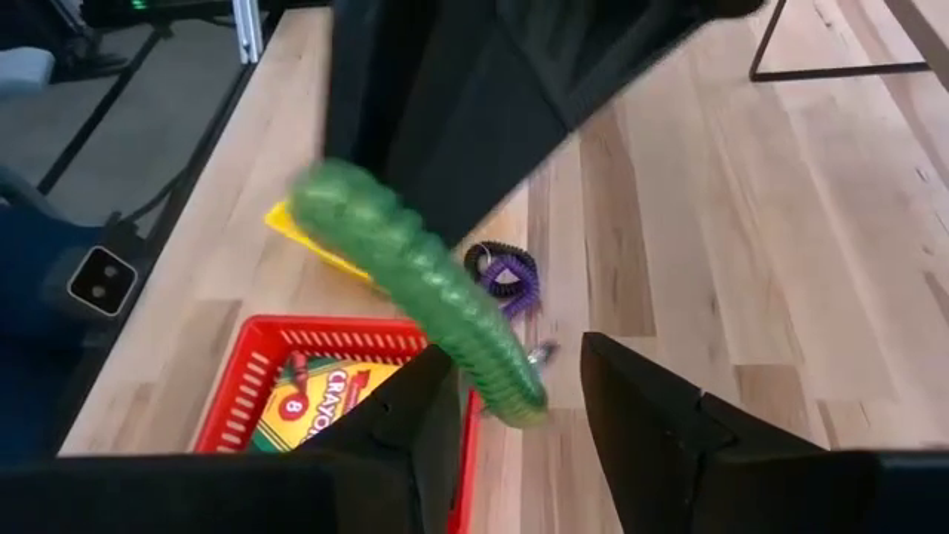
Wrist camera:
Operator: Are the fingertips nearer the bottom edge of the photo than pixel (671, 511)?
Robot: No.
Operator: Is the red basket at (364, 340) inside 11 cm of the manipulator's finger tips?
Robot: no
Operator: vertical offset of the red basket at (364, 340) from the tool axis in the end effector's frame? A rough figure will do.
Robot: Shift 9 cm down.
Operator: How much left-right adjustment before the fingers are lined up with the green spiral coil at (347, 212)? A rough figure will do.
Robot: 3 cm to the left.
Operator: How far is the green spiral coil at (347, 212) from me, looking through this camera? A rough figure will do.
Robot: 6 cm from the camera.
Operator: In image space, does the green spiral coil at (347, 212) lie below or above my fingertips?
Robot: In the camera image, the green spiral coil at (347, 212) is above the fingertips.
